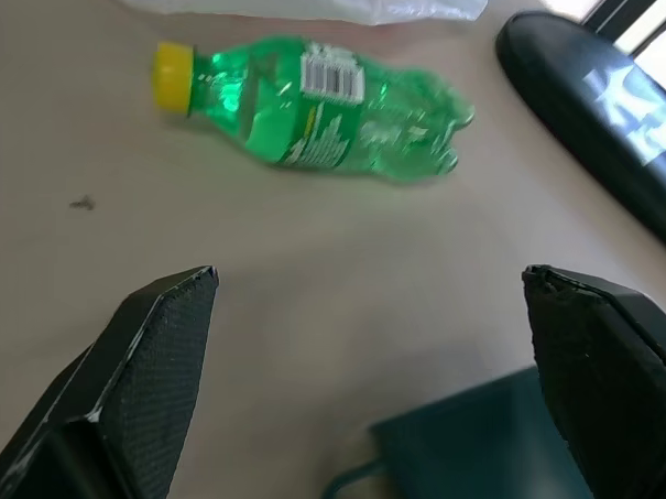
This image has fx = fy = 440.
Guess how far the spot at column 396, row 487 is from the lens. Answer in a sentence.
It's 160 mm away.
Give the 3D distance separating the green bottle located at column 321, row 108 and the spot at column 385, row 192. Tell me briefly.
Around 74 mm, point to point.
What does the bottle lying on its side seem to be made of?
It seems to be made of clear, tinted plastic.
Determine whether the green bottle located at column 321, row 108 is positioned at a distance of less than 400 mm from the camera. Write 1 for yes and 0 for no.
1
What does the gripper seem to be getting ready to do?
It seems to be reaching with open jaws toward the things on the surface, perhaps to pick up the bottle.
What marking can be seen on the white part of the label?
There is a barcode made of dark stripes.
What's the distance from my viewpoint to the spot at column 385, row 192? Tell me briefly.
254 mm or so.
